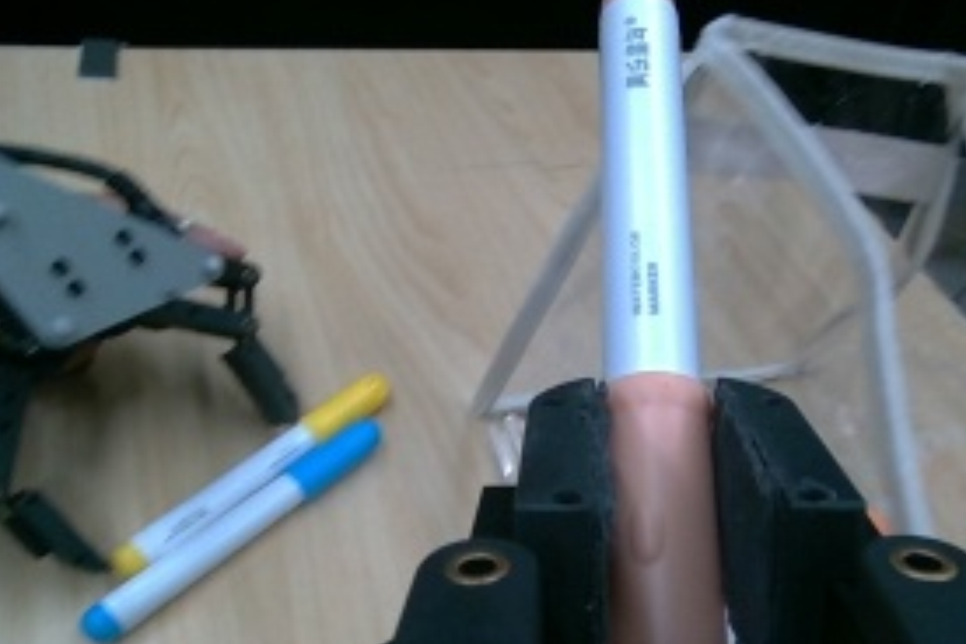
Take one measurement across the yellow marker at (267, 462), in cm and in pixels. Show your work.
Real size: about 13.4 cm
Edges: (113, 568), (388, 381)
Size in the image = sqrt((388 - 113)^2 + (568 - 381)^2) = 333 px
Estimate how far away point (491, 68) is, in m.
0.60
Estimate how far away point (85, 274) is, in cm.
23.5
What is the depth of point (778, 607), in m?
0.07
